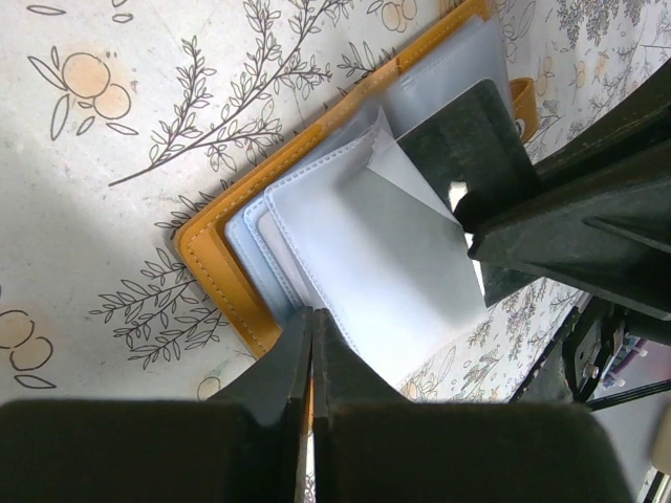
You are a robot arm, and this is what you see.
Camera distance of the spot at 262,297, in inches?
5.4 inches
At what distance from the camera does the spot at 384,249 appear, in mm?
151 millimetres
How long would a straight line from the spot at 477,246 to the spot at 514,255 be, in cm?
1.3 centimetres
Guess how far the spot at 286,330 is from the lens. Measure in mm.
116 millimetres
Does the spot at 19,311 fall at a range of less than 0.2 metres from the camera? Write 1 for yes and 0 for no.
1
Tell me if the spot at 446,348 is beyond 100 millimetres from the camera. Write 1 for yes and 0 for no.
1
